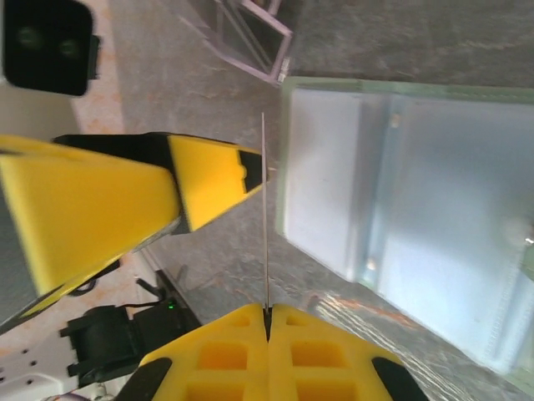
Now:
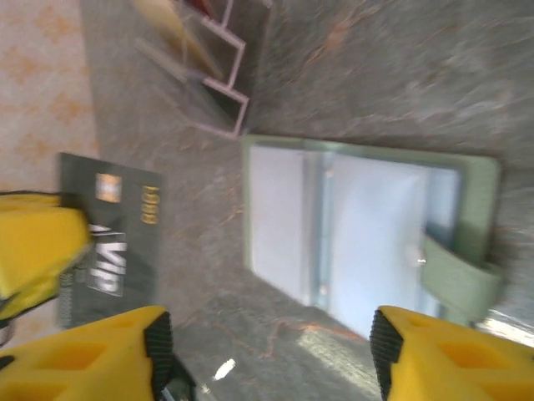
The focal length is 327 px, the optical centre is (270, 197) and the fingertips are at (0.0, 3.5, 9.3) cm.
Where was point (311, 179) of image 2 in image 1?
[370, 128]
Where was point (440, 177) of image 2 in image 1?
out of view
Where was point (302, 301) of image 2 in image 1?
[344, 275]
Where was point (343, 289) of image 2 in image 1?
[400, 266]
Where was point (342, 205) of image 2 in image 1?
[411, 163]
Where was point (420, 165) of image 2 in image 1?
out of view
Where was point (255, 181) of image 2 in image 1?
[295, 133]
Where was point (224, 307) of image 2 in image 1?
[248, 273]
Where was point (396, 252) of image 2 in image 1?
[489, 227]
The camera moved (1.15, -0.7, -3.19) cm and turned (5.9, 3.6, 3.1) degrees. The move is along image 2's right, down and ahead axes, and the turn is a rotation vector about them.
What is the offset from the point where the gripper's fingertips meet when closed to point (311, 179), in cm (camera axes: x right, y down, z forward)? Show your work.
In image 1: (370, 128)
Lens distortion: small
With the camera's turn undone = (370, 128) rotated by (-5.9, -3.6, -3.1) degrees = (344, 159)
Parallax in x = 344 - 311 = 33 px
Pixels from centre = 344 - 270 = 74 px
Depth = (focal length · move right - pixels from centre · move ahead) / parallax = (327 · 1.15 - 74 · (-3.19)) / 33 = (376.05 - (-236.06)) / 33 = 612.11 / 33 = 18.5 cm
Right of the camera = (x - centre x) · depth / focal length = (311 - 270) · 18.5 / 327 = 2.3 cm
Down from the camera = (y - centre y) · depth / focal length = (179 - 197) · 18.5 / 327 = -1.0 cm
From the fingertips = (right, down, depth) - fingertips = (2.3, -1.0, 18.5) - (0.0, 3.5, 9.3) = (2.3, -4.5, 9.2) cm
Between the fingers? no
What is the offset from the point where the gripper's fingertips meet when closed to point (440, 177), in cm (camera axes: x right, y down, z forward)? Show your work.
In image 1: out of view, so can't triangulate
Depth by eye ≈ 12.6 cm
Right of the camera = (x - centre x) · depth / focal length = (440 - 270) · 12.6 / 327 = 6.6 cm
Down from the camera = (y - centre y) · depth / focal length = (177 - 197) · 12.6 / 327 = -0.8 cm
From the fingertips = (right, down, depth) - fingertips = (6.6, -0.8, 12.6) - (0.0, 3.5, 9.3) = (6.6, -4.3, 3.3) cm
Between the fingers? no
